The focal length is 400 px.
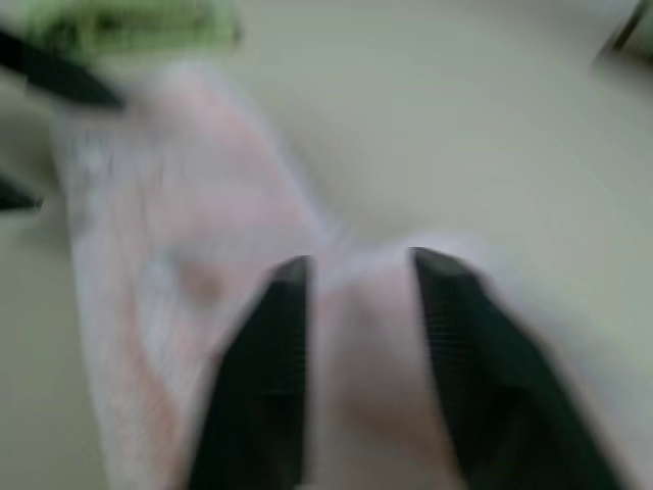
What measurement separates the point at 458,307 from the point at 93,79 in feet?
0.652

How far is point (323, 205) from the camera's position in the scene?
0.607 ft

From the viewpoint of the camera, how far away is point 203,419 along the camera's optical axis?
0.060 m

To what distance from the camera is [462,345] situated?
69 mm

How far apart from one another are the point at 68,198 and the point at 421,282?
178 millimetres

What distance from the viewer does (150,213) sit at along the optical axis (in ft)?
0.540

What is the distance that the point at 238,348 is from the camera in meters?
0.068

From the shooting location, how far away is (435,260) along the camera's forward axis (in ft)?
0.291

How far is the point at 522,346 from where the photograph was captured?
67 mm

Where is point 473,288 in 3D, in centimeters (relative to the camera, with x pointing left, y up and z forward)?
(-2.9, -0.8, 7.8)

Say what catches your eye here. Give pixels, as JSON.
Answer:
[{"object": "towel", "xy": [195, 256]}]

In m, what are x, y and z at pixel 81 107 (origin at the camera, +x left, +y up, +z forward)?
(0.117, 0.067, 0.194)

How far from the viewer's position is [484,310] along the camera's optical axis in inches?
2.82
